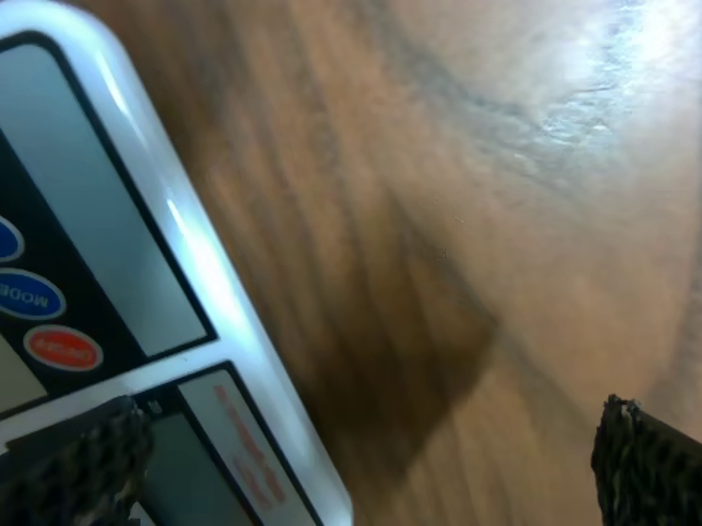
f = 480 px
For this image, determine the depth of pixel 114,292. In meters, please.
Around 0.105m.
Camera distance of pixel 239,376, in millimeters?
I'd estimate 114mm.
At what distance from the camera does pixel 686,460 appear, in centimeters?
7.0cm or so.
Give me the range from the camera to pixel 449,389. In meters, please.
It's about 0.133m away.
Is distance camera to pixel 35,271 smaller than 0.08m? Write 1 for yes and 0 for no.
0
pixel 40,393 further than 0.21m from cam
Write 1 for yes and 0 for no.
0
